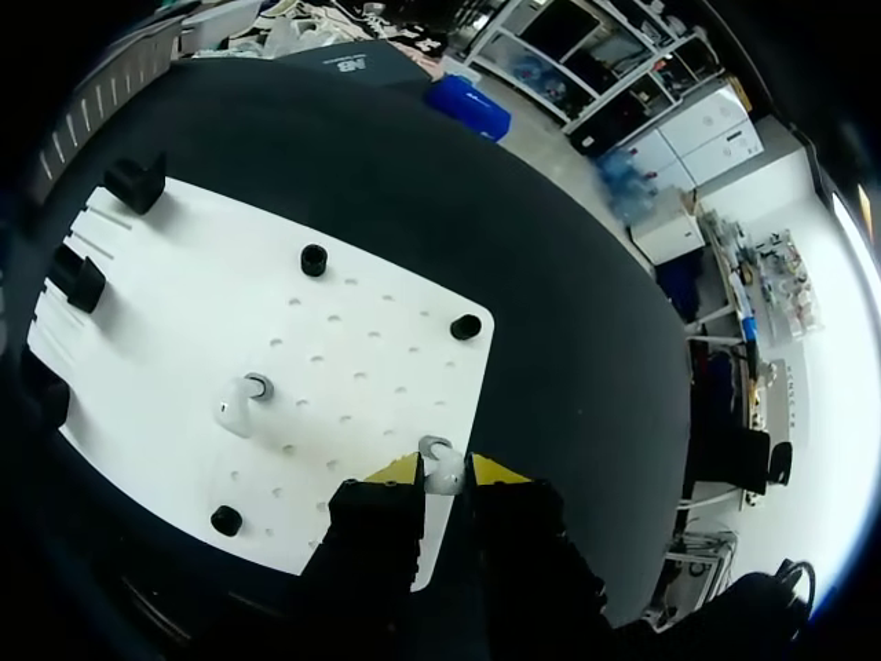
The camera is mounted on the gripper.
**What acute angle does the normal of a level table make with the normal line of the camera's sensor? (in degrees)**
30

